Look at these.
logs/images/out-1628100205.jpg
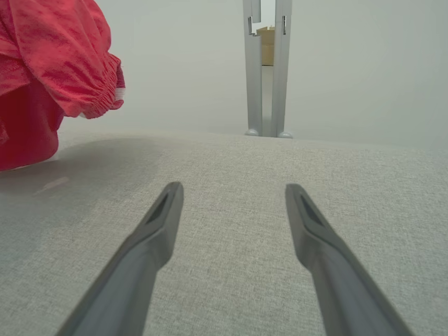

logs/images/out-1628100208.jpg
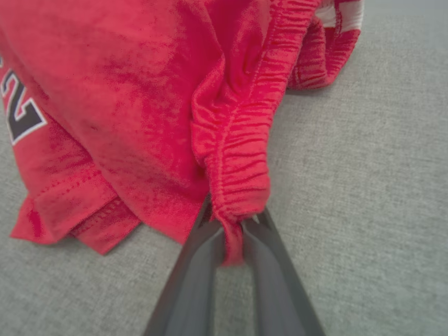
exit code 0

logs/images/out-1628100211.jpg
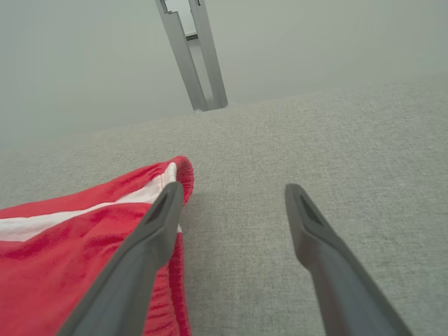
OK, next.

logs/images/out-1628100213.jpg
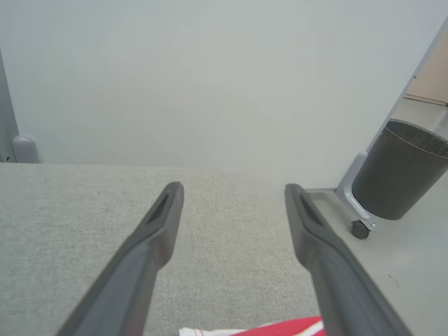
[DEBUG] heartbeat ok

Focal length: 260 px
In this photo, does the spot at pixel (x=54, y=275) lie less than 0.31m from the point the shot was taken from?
yes
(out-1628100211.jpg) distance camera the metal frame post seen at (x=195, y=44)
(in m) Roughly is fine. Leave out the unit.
0.58
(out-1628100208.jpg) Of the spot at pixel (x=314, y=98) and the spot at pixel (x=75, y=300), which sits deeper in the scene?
spot at pixel (x=314, y=98)
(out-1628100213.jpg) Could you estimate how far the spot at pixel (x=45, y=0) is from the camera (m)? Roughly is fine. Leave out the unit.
0.40
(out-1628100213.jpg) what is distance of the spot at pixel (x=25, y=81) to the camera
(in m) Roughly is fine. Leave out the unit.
0.46
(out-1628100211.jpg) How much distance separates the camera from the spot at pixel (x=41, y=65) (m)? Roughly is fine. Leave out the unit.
0.63
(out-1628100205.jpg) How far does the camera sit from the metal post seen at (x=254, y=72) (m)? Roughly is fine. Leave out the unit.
0.61
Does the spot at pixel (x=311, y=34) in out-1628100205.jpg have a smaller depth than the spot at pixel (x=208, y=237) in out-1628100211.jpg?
no
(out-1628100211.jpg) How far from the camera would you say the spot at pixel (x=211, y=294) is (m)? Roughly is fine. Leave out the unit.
0.15
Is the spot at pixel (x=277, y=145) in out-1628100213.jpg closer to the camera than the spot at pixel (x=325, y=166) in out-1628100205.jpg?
no
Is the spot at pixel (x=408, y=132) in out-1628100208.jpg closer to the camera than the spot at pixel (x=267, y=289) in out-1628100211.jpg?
yes
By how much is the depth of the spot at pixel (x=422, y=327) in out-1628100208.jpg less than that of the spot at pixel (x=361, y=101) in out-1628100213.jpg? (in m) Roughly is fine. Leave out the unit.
0.63
